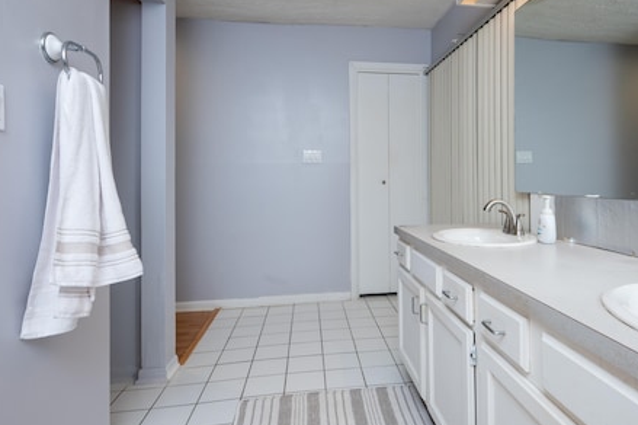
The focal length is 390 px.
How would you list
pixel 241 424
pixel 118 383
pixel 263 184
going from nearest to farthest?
pixel 241 424, pixel 118 383, pixel 263 184

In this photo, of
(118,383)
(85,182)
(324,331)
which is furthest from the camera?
(324,331)

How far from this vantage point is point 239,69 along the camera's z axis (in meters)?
3.25

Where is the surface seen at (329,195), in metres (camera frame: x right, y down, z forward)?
(0.11, -0.15, 3.40)

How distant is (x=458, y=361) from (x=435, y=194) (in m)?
2.07

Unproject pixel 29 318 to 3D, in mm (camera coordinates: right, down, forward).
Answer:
(-731, 262, 1169)

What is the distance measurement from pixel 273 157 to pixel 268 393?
186cm

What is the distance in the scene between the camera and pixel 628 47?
3.56 feet

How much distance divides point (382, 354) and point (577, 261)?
1517mm

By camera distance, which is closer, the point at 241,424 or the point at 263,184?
the point at 241,424

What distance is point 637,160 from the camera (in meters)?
1.10

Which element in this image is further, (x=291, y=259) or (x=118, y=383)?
(x=291, y=259)

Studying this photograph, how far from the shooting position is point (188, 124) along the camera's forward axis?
3.29 meters

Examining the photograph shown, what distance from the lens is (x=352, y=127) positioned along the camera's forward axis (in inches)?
131

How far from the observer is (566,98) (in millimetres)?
1414

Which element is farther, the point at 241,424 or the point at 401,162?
the point at 401,162

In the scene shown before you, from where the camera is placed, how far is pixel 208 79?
3.25 metres

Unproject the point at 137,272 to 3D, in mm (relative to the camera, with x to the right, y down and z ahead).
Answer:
(-531, 172, 1298)

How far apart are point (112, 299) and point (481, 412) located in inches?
75.7

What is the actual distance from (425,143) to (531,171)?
5.76 feet

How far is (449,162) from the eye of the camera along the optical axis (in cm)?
276

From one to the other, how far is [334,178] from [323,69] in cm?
93

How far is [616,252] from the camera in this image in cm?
119
